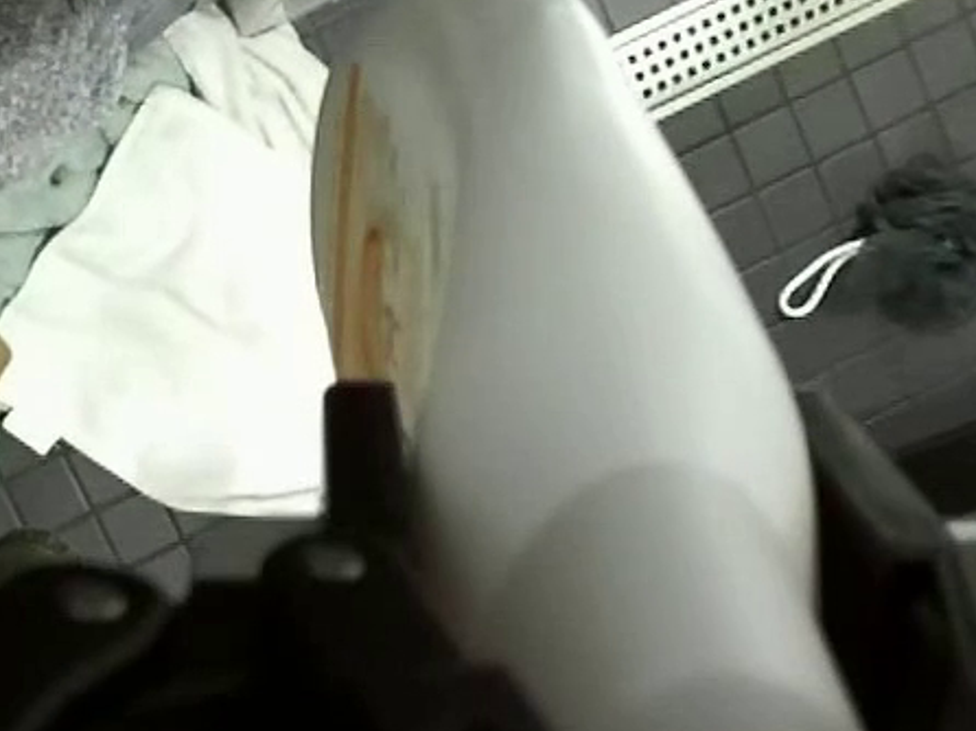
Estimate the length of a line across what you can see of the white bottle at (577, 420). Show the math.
Real size ≈ 3.6 cm
Opposite edges: (425, 488), (767, 336)
Size in the image = √((767 − 425)² + (488 − 336)²) = 374 px
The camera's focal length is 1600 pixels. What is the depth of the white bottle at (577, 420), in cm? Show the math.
Distance from the camera = focal length × real size ÷ size in the image = 1600 × 3.6 ÷ 374 = 15.4 cm
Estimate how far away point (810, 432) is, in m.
0.155
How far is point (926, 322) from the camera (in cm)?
128.7
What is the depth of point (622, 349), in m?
0.145
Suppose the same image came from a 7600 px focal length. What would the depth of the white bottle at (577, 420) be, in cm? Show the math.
Distance from the camera = focal length × real size ÷ size in the image = 7600 × 3.6 ÷ 374 = 73.2 cm
